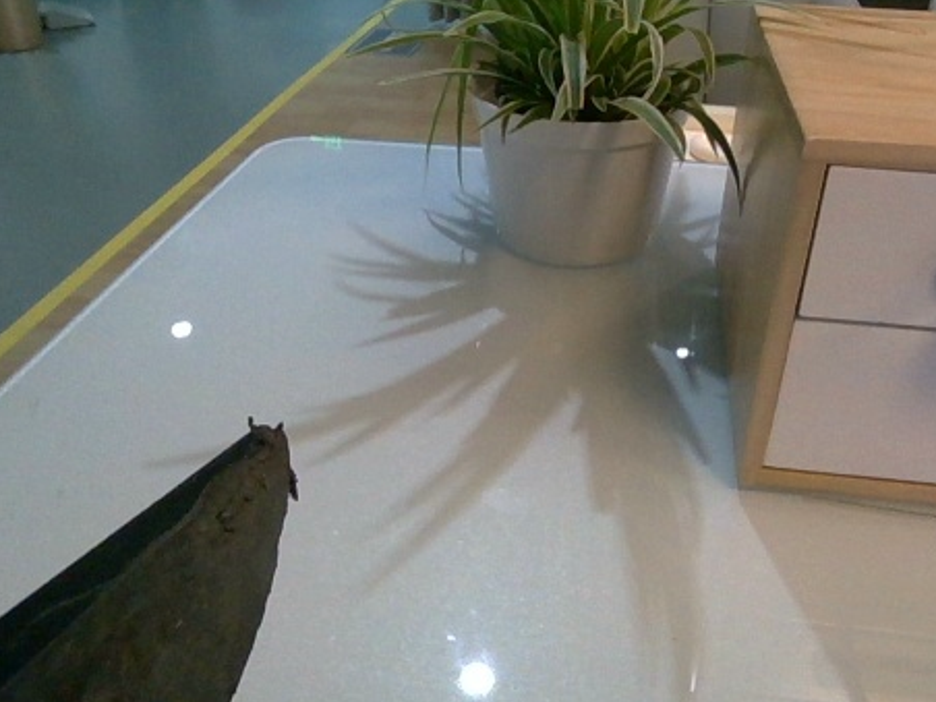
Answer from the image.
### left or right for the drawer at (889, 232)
right

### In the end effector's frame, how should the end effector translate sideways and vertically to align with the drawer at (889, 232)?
right: 5.8 inches / down: 3.7 inches

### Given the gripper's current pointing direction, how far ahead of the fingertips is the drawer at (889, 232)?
10.1 inches

